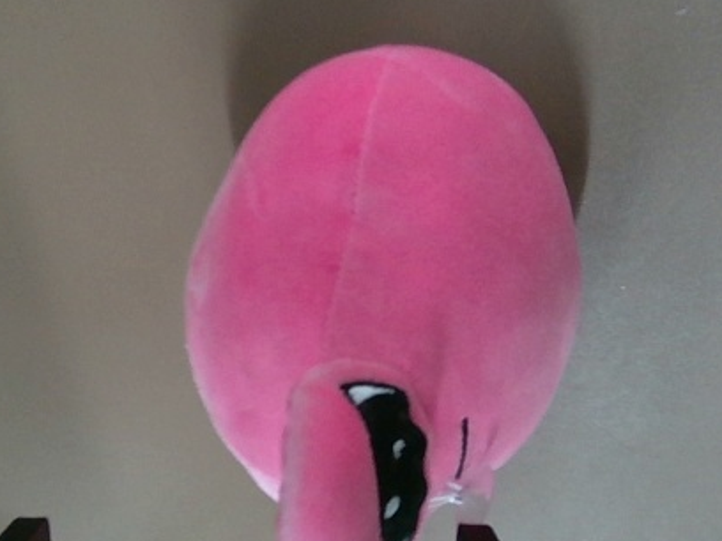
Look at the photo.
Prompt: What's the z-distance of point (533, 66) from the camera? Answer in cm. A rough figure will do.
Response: 26 cm

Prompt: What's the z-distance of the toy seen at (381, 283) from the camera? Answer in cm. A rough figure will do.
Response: 19 cm

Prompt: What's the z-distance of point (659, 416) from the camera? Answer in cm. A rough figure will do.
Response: 32 cm

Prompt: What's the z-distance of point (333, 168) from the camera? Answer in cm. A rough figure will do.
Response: 21 cm

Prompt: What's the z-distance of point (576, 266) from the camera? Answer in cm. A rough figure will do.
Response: 24 cm

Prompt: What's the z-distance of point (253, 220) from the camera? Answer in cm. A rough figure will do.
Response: 21 cm

